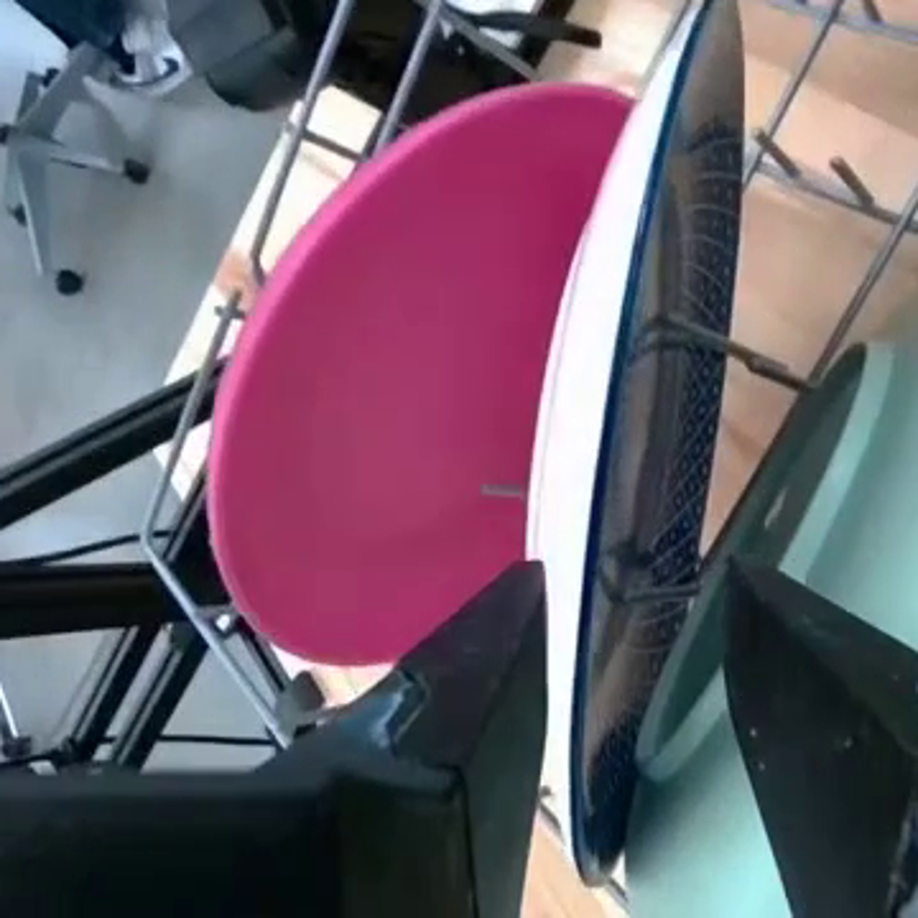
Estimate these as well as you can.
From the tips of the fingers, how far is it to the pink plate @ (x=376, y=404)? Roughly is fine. 13 cm
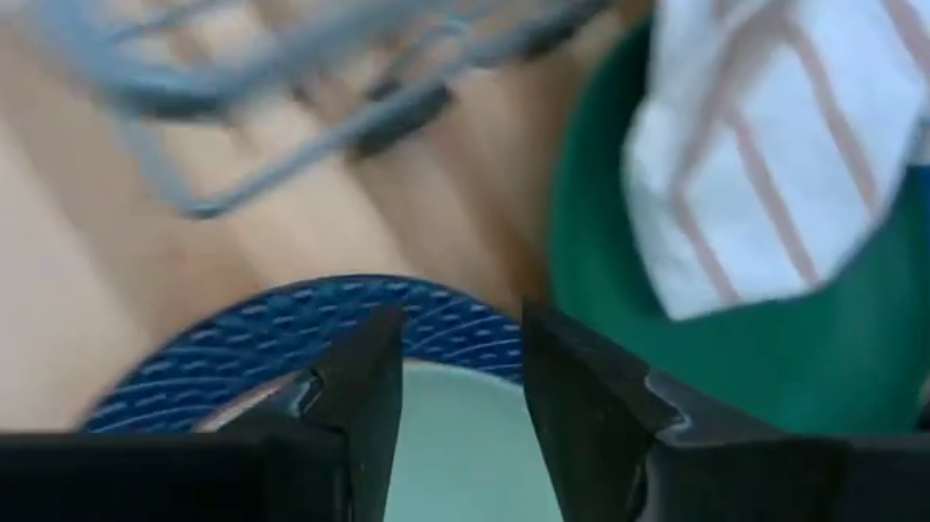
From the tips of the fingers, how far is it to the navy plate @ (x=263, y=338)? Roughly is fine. 9 cm
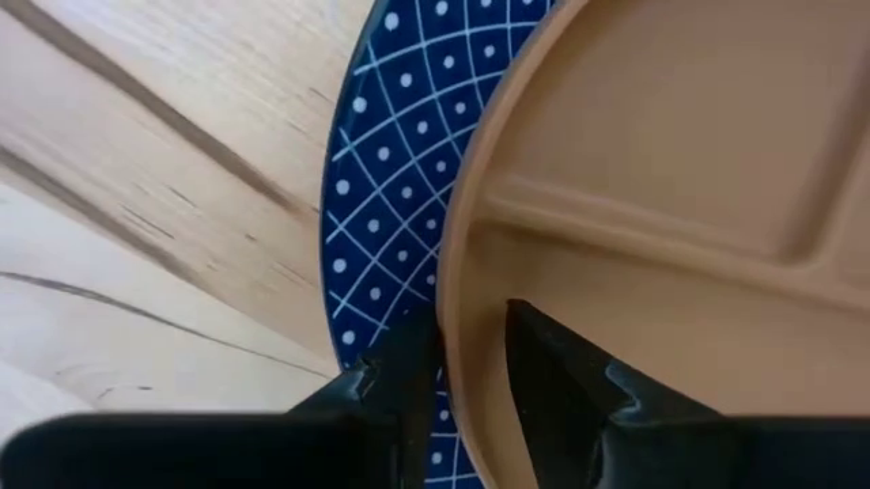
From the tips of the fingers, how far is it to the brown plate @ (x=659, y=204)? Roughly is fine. 5 cm
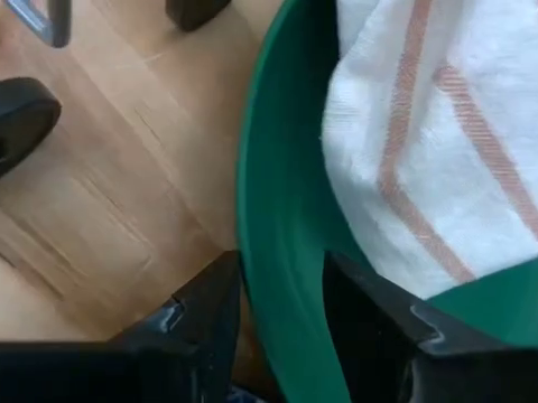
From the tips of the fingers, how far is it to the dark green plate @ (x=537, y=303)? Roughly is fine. 15 cm
